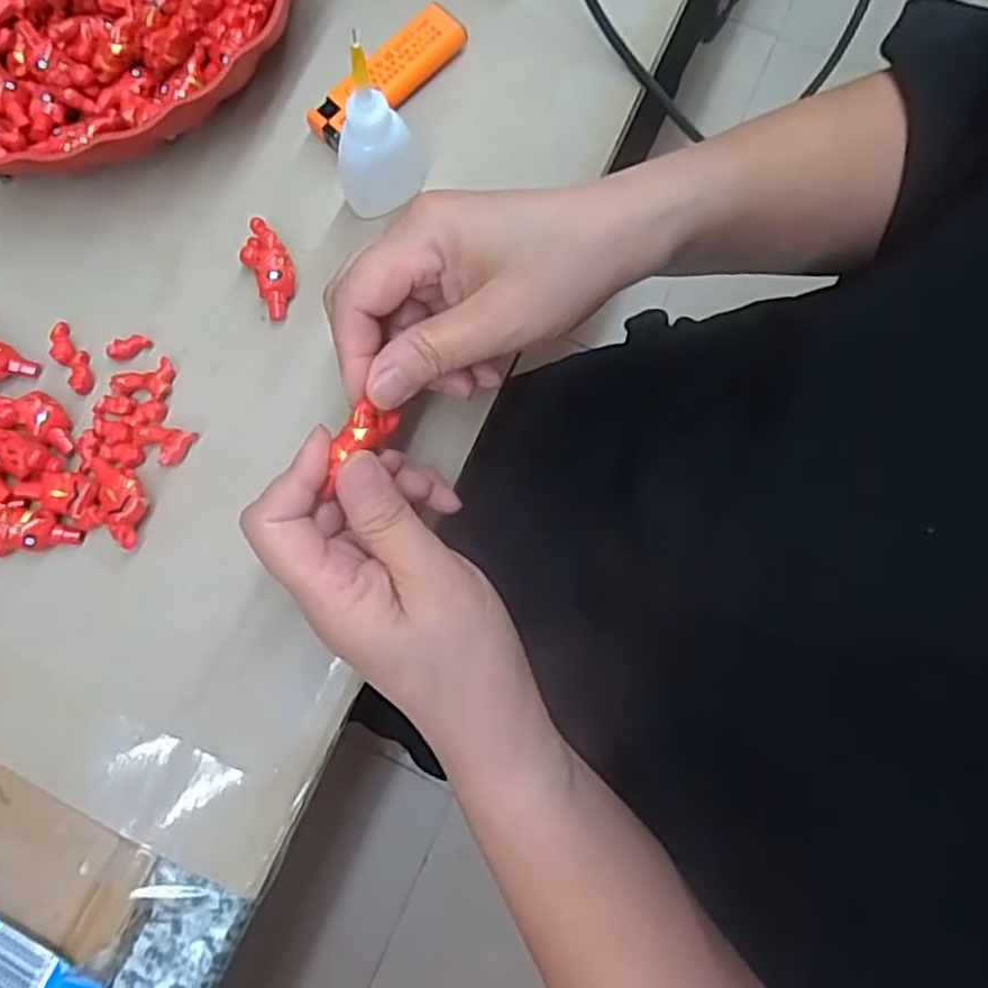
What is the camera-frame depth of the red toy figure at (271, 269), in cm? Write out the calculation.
Opposite edges: (249, 223), (290, 305)
Actual span across the view ~ 3.9 cm
Apparent span = sqrt((290 - 249)**2 + (305 - 223)**2) = 92 px
Focal length ~ 760 px
Depth = focal length * actual span / apparent span = 760 * 3.9 / 92 = 32.2 cm
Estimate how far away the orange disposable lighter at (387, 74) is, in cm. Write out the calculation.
Opposite edges: (320, 139), (455, 18)
Actual span across the view ~ 8.2 cm
Apparent span = sqrt((455 - 320)**2 + (139 - 18)**2) = 181 px
Depth = focal length * actual span / apparent span = 760 * 8.2 / 181 = 34.4 cm
